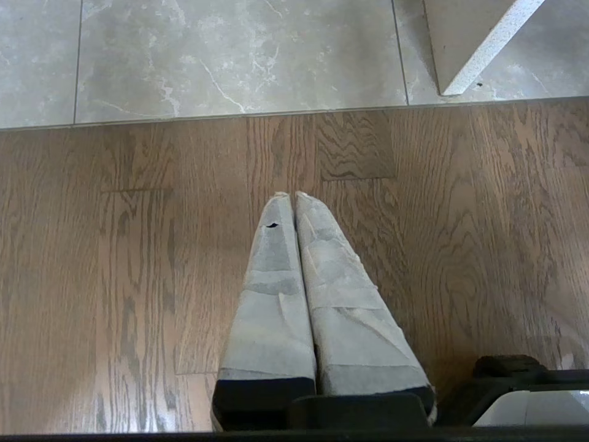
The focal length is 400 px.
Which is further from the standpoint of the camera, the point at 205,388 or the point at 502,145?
the point at 502,145

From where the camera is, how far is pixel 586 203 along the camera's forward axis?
730mm

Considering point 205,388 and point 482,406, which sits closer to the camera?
point 482,406

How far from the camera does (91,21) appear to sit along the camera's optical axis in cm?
74.5

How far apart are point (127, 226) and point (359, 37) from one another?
554 millimetres

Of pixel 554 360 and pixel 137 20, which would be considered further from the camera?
pixel 137 20

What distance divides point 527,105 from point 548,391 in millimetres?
547

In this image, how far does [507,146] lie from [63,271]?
797mm

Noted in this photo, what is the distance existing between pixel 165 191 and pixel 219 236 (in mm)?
125

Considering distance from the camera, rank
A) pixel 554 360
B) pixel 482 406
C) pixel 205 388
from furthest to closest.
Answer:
pixel 554 360
pixel 205 388
pixel 482 406

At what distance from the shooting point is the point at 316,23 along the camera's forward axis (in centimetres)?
77.8

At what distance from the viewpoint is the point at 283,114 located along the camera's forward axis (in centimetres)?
72.8

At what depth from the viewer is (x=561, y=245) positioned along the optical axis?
71.1 centimetres

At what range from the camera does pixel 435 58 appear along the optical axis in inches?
30.40

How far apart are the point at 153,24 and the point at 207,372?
0.649m

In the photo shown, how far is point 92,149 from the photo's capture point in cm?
68.3

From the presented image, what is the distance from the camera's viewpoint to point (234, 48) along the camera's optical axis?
0.753 m

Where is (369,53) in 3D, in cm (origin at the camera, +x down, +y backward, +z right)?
(-31.3, -76.9, 13.7)

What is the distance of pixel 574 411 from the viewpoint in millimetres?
406

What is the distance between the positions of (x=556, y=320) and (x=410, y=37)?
55.7 cm

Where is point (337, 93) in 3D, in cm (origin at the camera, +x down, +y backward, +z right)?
(-23.4, -74.5, 7.5)

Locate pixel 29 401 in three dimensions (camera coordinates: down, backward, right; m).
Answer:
(0.285, -0.583, -0.417)

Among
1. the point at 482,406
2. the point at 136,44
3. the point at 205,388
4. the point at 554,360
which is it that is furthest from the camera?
the point at 136,44
